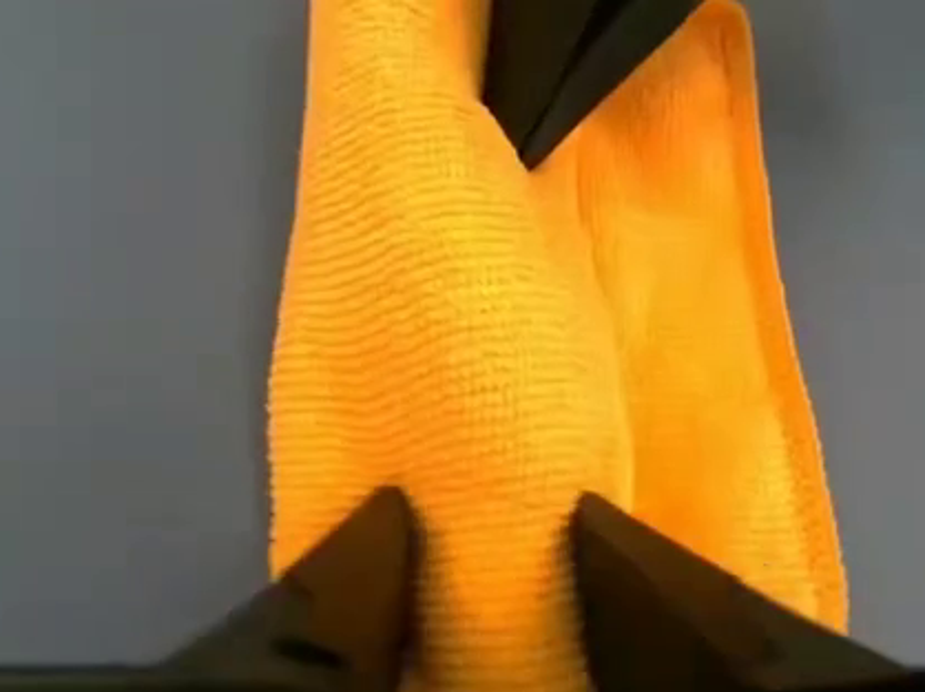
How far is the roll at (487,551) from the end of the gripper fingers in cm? 1.7
